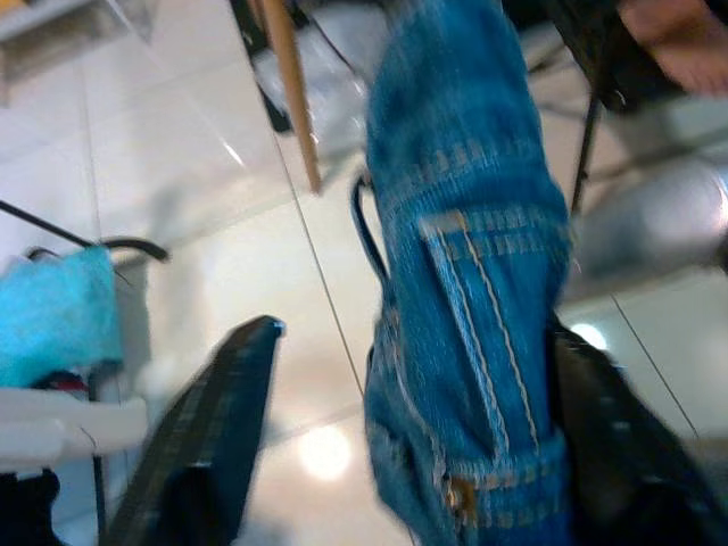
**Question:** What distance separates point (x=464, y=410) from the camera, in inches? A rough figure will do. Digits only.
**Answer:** 3

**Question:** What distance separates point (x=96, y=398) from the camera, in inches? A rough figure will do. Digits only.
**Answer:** 43

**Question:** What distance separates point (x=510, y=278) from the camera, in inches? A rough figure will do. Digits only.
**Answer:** 4

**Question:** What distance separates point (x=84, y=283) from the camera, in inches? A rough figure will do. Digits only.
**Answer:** 39

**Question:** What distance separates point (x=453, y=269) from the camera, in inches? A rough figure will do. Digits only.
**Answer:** 4

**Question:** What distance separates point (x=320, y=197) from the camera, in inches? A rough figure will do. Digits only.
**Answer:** 45

